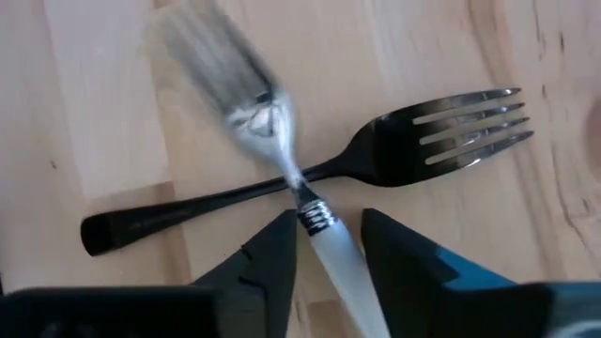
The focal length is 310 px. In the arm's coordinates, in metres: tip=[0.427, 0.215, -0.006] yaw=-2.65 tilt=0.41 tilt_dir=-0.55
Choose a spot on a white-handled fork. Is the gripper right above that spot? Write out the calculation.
White-handled fork: at (330, 249)
Going straight down, the gripper lands at: (335, 221)
Error right in the image ~ 0.000 m
Error up in the image ~ -0.007 m
Image right, in the arm's axes = (cos(yaw), sin(yaw)) = (cos(-2.65), sin(-2.65)) = (-0.882, -0.472)
Image up, in the arm's axes = (-sin(yaw), cos(yaw)) = (0.472, -0.882)
Move = error right * image right + error up * image up = 0.000 * (-0.882, -0.472) + (-0.007) * (0.472, -0.882) = (-0.003, 0.006) m
Goal = tip + move = (0.427, 0.215) + (-0.003, 0.006) = (0.424, 0.221) m
Distance to move = sqrt((-0.003)**2 + 0.006**2) = 0.007 m
Lined up (within 0.02 m)? 0.007 < 0.02, so yes
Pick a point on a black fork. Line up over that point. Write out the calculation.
Black fork: at (216, 207)
Going straight down, the gripper lands at: (335, 221)
Error right in the image ~ -0.043 m
Error up in the image ~ 0.004 m
Image right, in the arm's axes = (cos(yaw), sin(yaw)) = (cos(-2.65), sin(-2.65)) = (-0.882, -0.472)
Image up, in the arm's axes = (-sin(yaw), cos(yaw)) = (0.472, -0.882)
Move = error right * image right + error up * image up = -0.043 * (-0.882, -0.472) + 0.004 * (0.472, -0.882) = (0.040, 0.017) m
Goal = tip + move = (0.427, 0.215) + (0.040, 0.017) = (0.467, 0.232) m
Distance to move = sqrt(0.040**2 + 0.017**2) = 0.043 m
Lined up before the move (within 0.02 m)? 0.043 >= 0.02, so no
